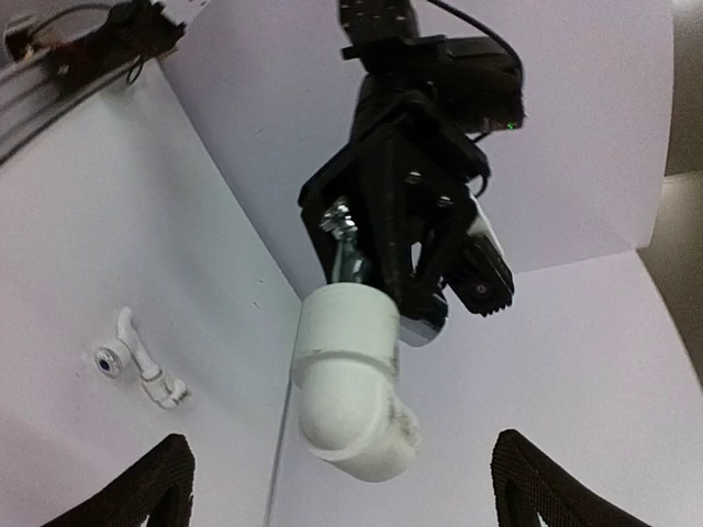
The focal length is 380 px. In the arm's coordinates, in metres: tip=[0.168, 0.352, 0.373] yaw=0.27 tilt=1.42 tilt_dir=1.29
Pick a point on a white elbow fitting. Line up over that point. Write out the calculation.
White elbow fitting: at (349, 380)
Going straight down, the gripper lands at: (351, 453)
Gap right in the image ≈ -0.004 m
Gap up in the image ≈ 0.020 m
Image right, in the arm's axes = (cos(yaw), sin(yaw)) = (cos(0.27), sin(0.27)) = (0.964, 0.267)
Image up, in the arm's axes = (-sin(yaw), cos(yaw)) = (-0.267, 0.964)
Move = gap right × image right + gap up × image up = -0.004 × (0.964, 0.267) + 0.020 × (-0.267, 0.964) = (-0.009, 0.018) m
Goal = tip + move = (0.168, 0.352) + (-0.009, 0.018) = (0.159, 0.370) m
Length of the move = √((-0.009)² + 0.018²) = 0.02012 m
Lined up before the move (within 0.02 m)? 0.02012 ≥ 0.02, so no
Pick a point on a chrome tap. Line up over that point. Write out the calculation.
Chrome tap: at (347, 250)
Going straight down, the gripper lands at: (351, 453)
Gap right in the image ≈ 0.030 m
Gap up in the image ≈ 0.085 m
Image right, in the arm's axes = (cos(yaw), sin(yaw)) = (cos(0.27), sin(0.27)) = (0.964, 0.267)
Image up, in the arm's axes = (-sin(yaw), cos(yaw)) = (-0.267, 0.964)
Move = gap right × image right + gap up × image up = 0.030 × (0.964, 0.267) + 0.085 × (-0.267, 0.964) = (0.006, 0.090) m
Goal = tip + move = (0.168, 0.352) + (0.006, 0.090) = (0.174, 0.442) m
Length of the move = √(0.006² + 0.090²) = 0.090 m
Lined up before the move (within 0.02 m)? 0.090 ≥ 0.02, so no
